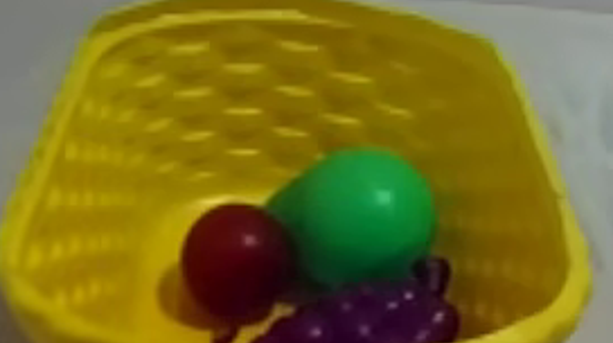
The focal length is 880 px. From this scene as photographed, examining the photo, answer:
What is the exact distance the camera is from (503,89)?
0.354m

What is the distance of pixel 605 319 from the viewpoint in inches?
15.11

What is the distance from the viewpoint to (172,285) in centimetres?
38.1

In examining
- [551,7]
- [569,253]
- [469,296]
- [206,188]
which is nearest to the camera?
[569,253]

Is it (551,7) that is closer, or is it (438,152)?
(438,152)

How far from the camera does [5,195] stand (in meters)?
0.451

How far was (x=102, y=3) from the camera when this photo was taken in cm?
64.8

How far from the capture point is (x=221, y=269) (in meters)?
0.349

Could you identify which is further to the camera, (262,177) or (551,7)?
(551,7)

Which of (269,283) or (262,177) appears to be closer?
(269,283)

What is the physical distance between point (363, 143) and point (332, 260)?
0.089 m

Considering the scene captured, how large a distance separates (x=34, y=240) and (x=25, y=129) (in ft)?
0.782

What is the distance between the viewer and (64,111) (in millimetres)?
332

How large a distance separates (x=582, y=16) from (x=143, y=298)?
1.489 feet

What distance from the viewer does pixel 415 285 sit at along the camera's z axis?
31.5 cm

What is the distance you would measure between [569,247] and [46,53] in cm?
42.7

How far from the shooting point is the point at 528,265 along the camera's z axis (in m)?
0.300

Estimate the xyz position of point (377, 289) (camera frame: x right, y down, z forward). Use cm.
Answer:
(2.6, 4.3, 31.3)

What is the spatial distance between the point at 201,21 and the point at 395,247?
0.142m

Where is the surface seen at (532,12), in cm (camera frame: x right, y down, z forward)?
(17.9, -12.6, 66.7)

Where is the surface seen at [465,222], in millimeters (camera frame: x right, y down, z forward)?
(66, 21, 361)

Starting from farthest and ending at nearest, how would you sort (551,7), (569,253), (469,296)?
(551,7) → (469,296) → (569,253)

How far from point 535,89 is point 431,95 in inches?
7.85
